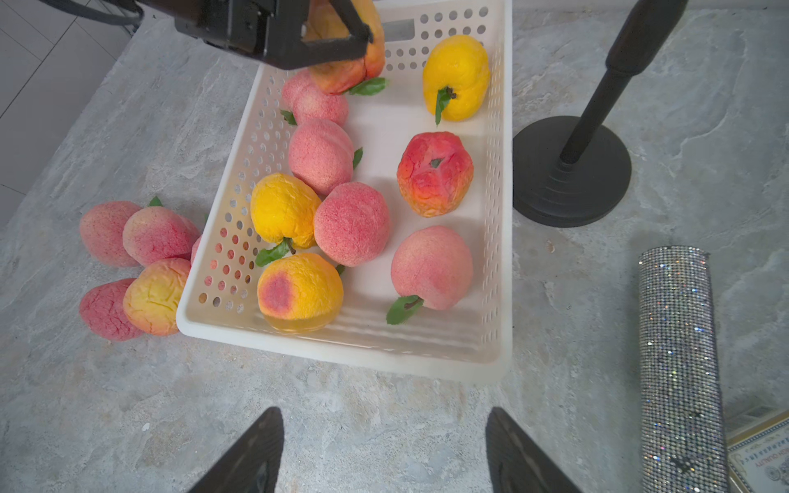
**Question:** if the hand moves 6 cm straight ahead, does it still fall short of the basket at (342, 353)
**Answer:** yep

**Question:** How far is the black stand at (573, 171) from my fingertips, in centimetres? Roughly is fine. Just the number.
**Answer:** 28

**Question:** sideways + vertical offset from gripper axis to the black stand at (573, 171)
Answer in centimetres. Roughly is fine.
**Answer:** right: 18; up: 4

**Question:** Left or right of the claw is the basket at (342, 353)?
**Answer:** left

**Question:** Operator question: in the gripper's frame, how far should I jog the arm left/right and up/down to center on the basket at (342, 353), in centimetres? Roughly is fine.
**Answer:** left: 3; down: 5

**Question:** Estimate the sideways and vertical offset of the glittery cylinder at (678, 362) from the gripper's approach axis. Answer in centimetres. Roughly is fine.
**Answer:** right: 20; down: 5

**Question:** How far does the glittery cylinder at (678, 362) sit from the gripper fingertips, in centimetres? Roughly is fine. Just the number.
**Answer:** 22

